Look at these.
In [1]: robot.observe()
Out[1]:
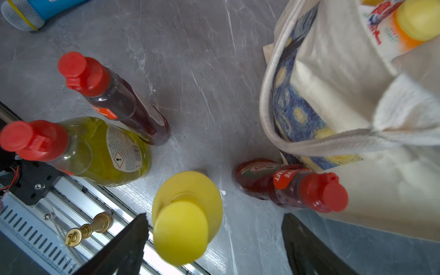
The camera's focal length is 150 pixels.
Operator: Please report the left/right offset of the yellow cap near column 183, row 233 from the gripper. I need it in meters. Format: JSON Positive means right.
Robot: {"right_m": -0.016}
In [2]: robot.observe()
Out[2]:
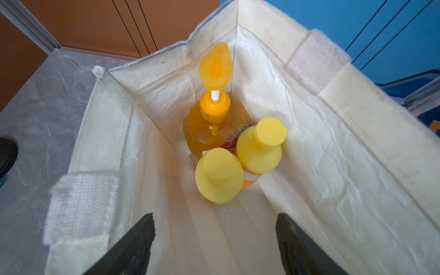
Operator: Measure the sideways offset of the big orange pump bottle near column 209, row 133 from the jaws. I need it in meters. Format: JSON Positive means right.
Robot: {"right_m": -0.009}
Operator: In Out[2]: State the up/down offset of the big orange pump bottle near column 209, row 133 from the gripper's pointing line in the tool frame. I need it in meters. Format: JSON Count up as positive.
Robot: {"up_m": 0.001}
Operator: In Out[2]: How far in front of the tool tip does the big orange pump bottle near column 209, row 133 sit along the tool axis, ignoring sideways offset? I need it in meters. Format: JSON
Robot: {"value_m": 0.115}
